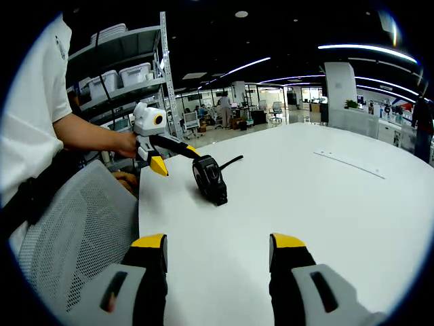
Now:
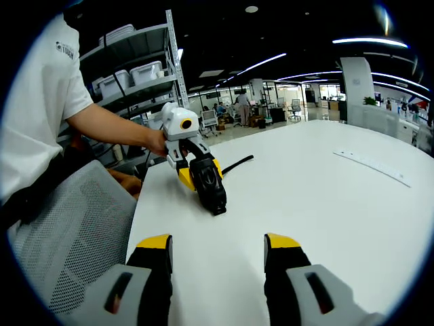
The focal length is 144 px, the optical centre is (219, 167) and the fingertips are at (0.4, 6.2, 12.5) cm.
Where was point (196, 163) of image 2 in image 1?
[201, 161]
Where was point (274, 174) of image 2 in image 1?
[263, 172]
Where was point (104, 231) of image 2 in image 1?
[109, 232]
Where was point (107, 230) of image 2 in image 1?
[112, 230]
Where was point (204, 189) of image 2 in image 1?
[208, 183]
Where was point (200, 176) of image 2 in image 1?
[205, 171]
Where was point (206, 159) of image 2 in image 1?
[208, 158]
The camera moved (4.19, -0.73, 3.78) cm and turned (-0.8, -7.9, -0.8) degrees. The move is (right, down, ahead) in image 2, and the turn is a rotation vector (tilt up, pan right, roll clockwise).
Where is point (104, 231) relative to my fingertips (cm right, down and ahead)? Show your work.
In image 1: (109, 232)
Lens distortion: too large to triangulate
Depth: about 18.5 cm
Right of the camera: about -21.7 cm
Down from the camera: about 12.1 cm
Offset = (right, down, depth) - fingertips = (-21.7, 12.1, 18.5) - (0.4, 6.2, 12.5) = (-22.1, 5.9, 6.0) cm
Between the fingers? no
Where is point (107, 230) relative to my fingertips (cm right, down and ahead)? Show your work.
In image 1: (112, 230)
Lens distortion: too large to triangulate
Depth: about 19.5 cm
Right of the camera: about -21.6 cm
Down from the camera: about 12.2 cm
Offset = (right, down, depth) - fingertips = (-21.6, 12.2, 19.5) - (0.4, 6.2, 12.5) = (-22.0, 6.0, 7.0) cm
Between the fingers? no
